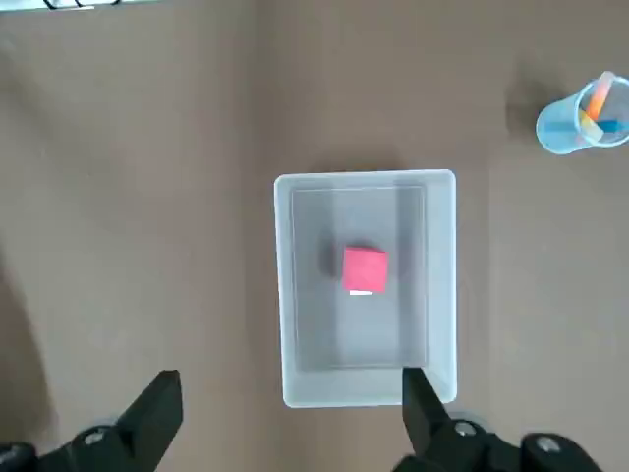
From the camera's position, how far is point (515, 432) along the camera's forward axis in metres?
0.623

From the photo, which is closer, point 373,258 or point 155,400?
point 155,400

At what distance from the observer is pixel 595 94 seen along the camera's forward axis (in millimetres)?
498

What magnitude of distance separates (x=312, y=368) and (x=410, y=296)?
0.198 m

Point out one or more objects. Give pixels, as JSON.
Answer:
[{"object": "clear box", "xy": [285, 296]}]

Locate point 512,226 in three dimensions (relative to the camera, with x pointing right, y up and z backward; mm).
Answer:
(311, 17, -599)

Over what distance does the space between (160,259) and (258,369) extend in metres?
0.240

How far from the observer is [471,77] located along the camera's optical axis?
583 mm

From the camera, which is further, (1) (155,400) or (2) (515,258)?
(2) (515,258)

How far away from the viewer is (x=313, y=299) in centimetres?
61.4

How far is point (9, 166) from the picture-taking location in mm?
604

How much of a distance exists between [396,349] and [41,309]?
585 mm

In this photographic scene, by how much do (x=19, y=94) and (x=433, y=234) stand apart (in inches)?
26.99

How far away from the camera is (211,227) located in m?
0.606

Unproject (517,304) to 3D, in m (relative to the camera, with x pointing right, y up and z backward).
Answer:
(0.324, -0.107, -0.608)

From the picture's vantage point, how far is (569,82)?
1.907 feet

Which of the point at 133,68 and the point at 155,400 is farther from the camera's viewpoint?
the point at 133,68

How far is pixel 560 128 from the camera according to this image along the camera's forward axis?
21.03 inches
